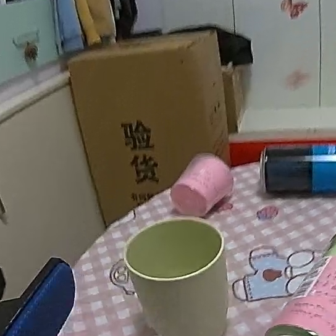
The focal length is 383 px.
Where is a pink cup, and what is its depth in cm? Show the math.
Location: (201, 184)
Endpoints: (183, 171), (217, 204)
Span in pixels = sqrt((217 - 183)^2 + (204 - 171)^2) = 47 px
Physical span: about 6.1 cm
Distance from the camera = focal length * physical span / span in pixels = 383 * 6.1 / 47 = 49.7 cm
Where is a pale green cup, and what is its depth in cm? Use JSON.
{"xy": [180, 292], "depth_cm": 25.5}
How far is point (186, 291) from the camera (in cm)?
25.5
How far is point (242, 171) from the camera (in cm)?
60.1
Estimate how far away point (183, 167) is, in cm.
122.3
